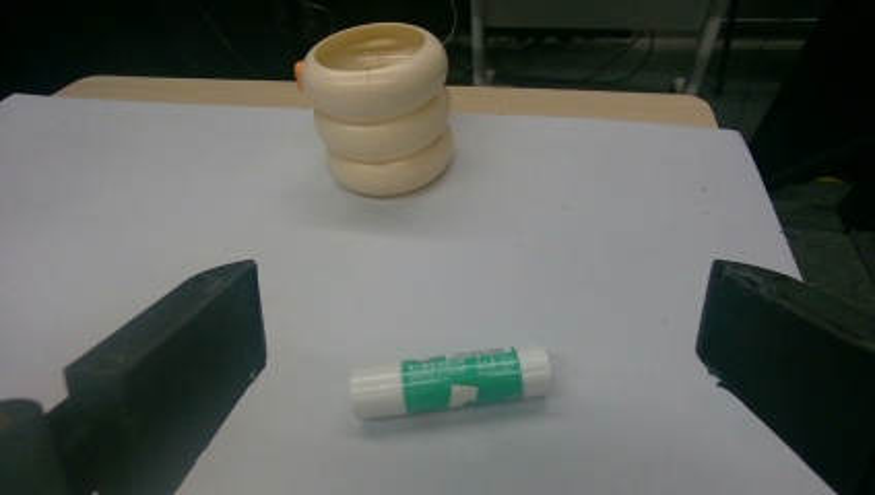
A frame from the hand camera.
Along the camera's viewing axis, the green-and-white glue stick is 21.1 cm out.
End to end, the green-and-white glue stick spans about 9.6 cm.
Width-wise, the green-and-white glue stick comes in at 2.5 cm.
